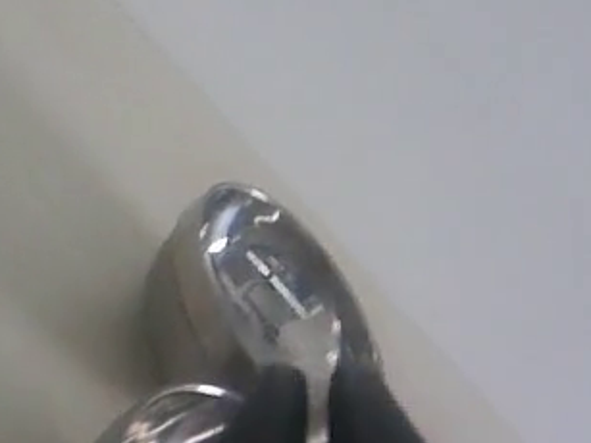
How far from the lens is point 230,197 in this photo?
45.7 centimetres

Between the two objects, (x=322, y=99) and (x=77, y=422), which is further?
(x=322, y=99)

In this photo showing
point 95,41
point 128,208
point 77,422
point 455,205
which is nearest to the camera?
point 77,422

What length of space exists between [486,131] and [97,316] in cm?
34.0

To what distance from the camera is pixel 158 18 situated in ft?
2.19

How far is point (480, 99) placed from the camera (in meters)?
0.66

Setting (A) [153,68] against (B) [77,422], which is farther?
(A) [153,68]

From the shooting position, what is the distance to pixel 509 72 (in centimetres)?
64.5

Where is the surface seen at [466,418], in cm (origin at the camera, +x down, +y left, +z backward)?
(14.9, -12.9, -71.0)

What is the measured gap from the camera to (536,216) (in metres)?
0.69

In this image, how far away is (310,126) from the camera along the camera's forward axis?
68.6 centimetres

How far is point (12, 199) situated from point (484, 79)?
1.131 ft

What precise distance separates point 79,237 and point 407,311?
1.115ft

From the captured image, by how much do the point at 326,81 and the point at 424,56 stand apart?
0.07 m

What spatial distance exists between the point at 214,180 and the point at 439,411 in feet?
0.78

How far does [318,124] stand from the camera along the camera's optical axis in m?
0.68

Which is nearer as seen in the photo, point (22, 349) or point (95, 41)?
point (22, 349)

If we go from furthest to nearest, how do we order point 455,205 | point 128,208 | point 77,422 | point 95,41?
point 455,205, point 95,41, point 128,208, point 77,422

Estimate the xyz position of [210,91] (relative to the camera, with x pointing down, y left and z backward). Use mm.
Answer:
(-94, 61, -684)

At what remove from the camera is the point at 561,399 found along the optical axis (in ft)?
2.48

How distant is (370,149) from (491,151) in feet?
0.29

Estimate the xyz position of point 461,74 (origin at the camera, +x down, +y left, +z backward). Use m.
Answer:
(-0.102, -0.115, -0.651)

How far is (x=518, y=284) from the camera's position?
0.72m
